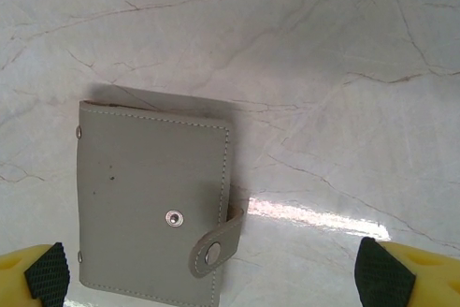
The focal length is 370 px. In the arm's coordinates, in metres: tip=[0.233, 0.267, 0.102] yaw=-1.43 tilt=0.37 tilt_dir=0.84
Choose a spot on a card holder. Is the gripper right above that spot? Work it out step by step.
Card holder: pixel (152, 205)
Going straight down, the gripper lands at: (255, 162)
Error right in the image ~ -0.050 m
Error up in the image ~ -0.022 m
Image right, in the arm's axes = (cos(yaw), sin(yaw)) = (cos(-1.43), sin(-1.43)) = (0.140, -0.990)
Image up, in the arm's axes = (-sin(yaw), cos(yaw)) = (0.990, 0.140)
Move = error right * image right + error up * image up = -0.050 * (0.140, -0.990) + (-0.022) * (0.990, 0.140) = (-0.029, 0.046) m
Target = tip + move = (0.233, 0.267) + (-0.029, 0.046) = (0.204, 0.313) m
Distance to move = sqrt((-0.029)**2 + 0.046**2) = 0.054 m
Lined up (within 0.02 m)? 0.054 >= 0.02, so no
